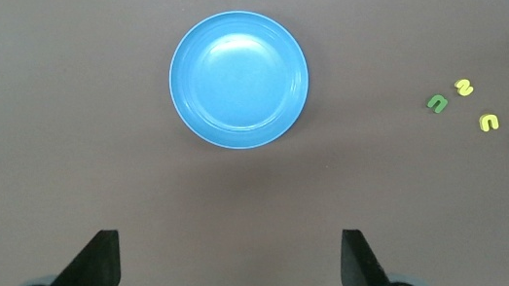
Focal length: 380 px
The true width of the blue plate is 19.6cm.
